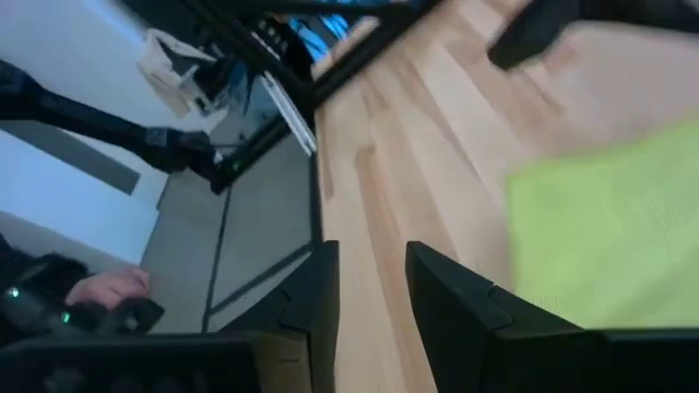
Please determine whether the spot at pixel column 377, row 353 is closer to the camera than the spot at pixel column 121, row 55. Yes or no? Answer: yes
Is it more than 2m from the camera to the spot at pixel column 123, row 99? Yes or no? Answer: yes
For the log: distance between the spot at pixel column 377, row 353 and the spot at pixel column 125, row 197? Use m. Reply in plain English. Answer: The vector from the spot at pixel column 377, row 353 to the spot at pixel column 125, row 197 has a length of 4.14m.
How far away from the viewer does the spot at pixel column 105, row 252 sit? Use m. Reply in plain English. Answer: The range from the camera to the spot at pixel column 105, row 252 is 3.34m.
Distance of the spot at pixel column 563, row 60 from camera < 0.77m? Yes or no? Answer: yes
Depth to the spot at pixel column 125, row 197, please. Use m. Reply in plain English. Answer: By my estimate, the spot at pixel column 125, row 197 is 3.69m from the camera.
